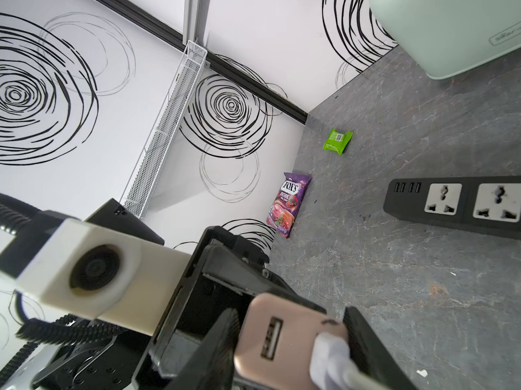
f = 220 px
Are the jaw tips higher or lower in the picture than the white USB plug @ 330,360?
higher
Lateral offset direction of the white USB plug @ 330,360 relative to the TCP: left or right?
right
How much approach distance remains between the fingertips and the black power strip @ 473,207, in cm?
13.1
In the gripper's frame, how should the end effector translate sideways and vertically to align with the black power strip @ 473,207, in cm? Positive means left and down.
(-18.2, 2.4)
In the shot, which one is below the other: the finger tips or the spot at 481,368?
the spot at 481,368
